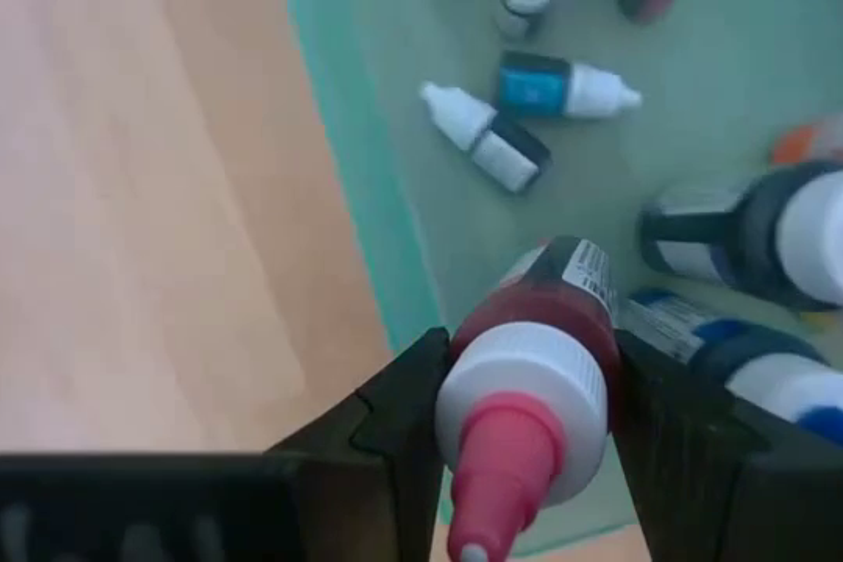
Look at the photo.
Actual length of the small white-capped bottle @ (503, 149), please. In metres, please. No need to be exact.
Answer:
0.05 m.
Which of the small white-capped bottle @ (503, 149) and the white ribbed cap @ (525, 358) is at the greater distance from the camera?
Answer:
The small white-capped bottle.
Distance between the small white-capped bottle @ (503, 149) and the white ribbed cap @ (525, 358) please
In metres, please. No need to be exact.
Answer:
0.11 m.
